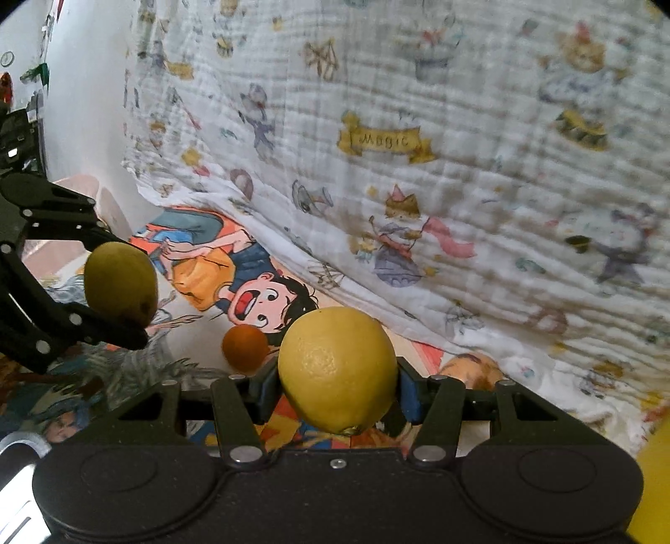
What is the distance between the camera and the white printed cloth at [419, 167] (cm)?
Estimated at 20cm.
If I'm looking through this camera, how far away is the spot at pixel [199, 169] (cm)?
Looks like 36cm.
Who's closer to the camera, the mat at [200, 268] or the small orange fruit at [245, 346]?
The small orange fruit is closer.
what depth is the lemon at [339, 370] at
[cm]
It's about 11cm away.
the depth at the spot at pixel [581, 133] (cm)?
13cm.
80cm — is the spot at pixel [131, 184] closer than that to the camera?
yep
